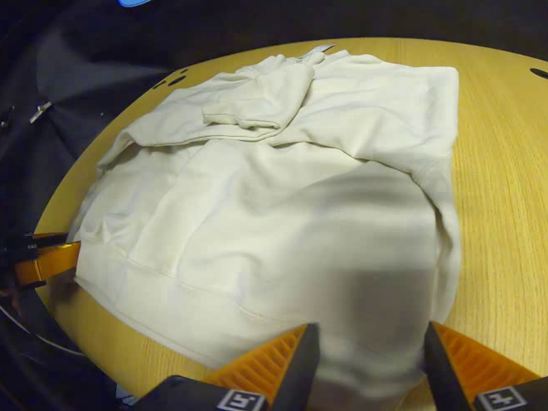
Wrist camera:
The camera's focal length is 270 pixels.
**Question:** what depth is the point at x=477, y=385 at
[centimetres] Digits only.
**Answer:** 5.1

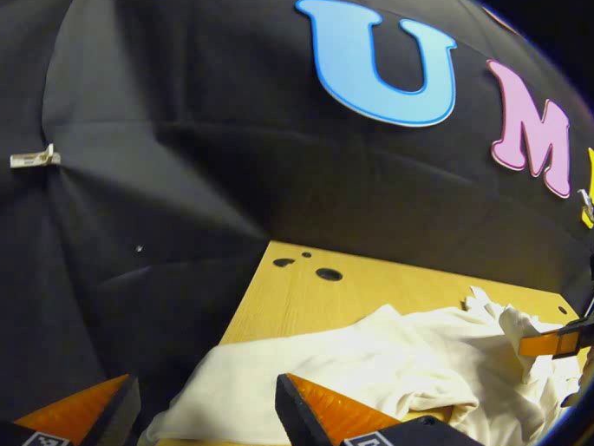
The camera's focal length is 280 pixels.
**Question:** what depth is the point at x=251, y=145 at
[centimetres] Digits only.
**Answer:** 52.4

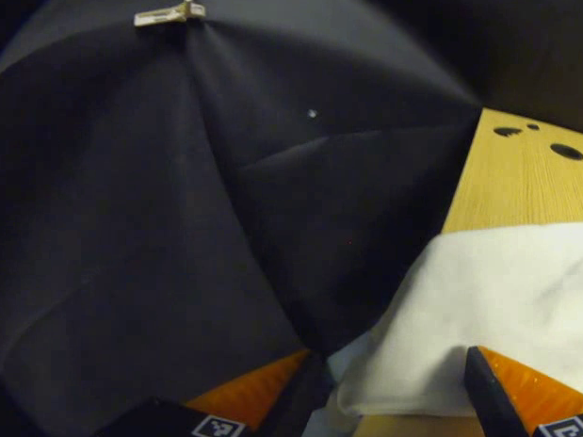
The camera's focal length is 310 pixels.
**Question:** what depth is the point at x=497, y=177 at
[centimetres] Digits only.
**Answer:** 25.8

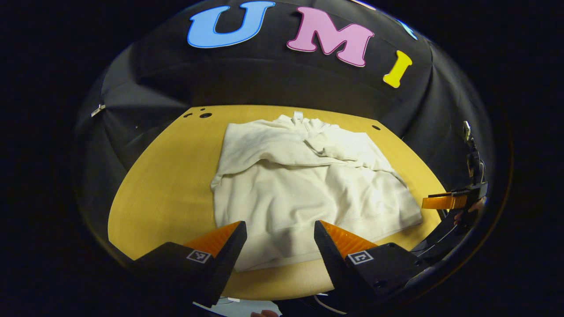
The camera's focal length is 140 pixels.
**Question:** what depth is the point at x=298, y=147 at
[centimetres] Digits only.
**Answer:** 31.5

